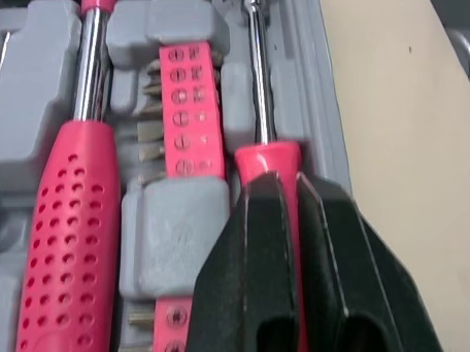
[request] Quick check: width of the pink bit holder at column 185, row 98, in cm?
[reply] 1.6 cm
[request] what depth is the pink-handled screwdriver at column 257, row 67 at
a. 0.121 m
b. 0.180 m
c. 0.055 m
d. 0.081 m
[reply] a.
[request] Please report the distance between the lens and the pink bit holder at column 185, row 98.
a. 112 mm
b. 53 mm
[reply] a.
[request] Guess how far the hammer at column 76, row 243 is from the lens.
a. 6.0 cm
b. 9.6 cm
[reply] b.
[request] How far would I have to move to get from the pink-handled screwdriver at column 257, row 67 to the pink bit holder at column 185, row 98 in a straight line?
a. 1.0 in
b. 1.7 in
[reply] a.
